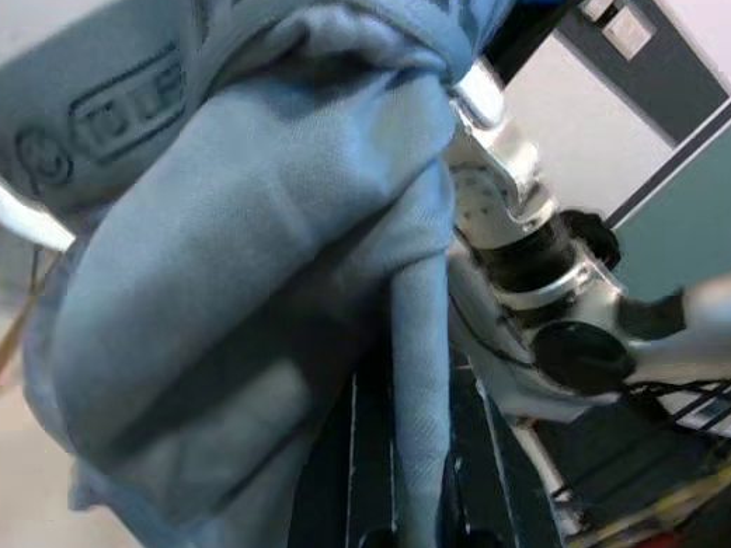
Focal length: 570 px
1. Which is the more distant of the spot at (460,531) and the spot at (128,107)?
spot at (128,107)
2. Let me know the depth of the spot at (371,84). Answer in centimetres. Digits only.
7.7
3. So is the spot at (271,337) further from the camera than 7cm, would you say? Write 1 for yes and 0 for no.
1
4. How far would I have to move to get from the spot at (271,337) to the spot at (148,370) in a straight line? Answer in centimetres. Digits only.
1.9
5. I'd like the distance from the camera to the spot at (148,370). Answer in centimetres. Digits only.
8.2
6. The spot at (319,262): more than 20cm from the lens or not? Write 1 for yes and 0 for no.
0
